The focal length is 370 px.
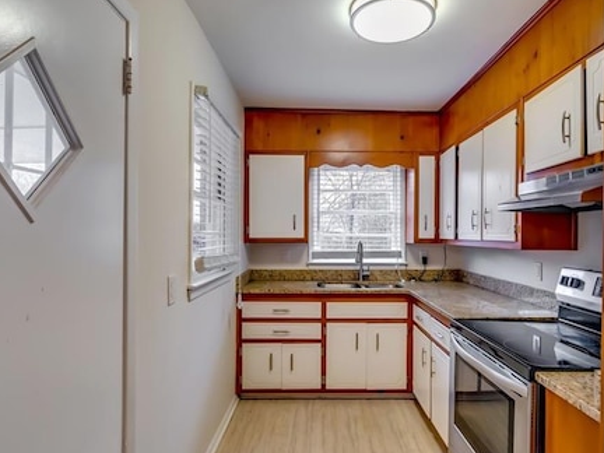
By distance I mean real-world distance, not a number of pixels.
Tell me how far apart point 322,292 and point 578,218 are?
181 cm

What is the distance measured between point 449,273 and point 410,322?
0.86 metres

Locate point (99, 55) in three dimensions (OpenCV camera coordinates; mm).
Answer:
(-563, -478, 1087)

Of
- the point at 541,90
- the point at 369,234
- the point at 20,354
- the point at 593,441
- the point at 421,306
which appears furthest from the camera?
the point at 369,234

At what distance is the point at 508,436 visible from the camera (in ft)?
4.50

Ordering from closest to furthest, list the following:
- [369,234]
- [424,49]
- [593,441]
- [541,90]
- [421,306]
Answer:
[593,441], [541,90], [424,49], [421,306], [369,234]

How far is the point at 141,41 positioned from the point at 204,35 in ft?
2.93

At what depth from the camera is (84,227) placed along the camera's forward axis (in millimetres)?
998

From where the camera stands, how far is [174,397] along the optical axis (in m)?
1.67

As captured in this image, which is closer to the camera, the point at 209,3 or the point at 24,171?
the point at 24,171

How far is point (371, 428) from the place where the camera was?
254 cm

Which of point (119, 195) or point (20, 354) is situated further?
point (119, 195)

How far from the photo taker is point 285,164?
11.1 ft

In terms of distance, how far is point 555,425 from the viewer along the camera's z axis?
1168 millimetres

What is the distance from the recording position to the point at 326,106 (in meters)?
3.35

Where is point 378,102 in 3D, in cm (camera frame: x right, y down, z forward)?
(66, -106, 321)

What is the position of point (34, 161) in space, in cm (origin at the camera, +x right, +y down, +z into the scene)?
(-58, -14, 84)

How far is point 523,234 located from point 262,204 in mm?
2125

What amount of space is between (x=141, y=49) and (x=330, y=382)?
104 inches

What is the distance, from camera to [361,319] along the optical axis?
301 cm

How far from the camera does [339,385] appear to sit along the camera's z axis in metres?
3.00

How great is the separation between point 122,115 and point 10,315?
691 millimetres
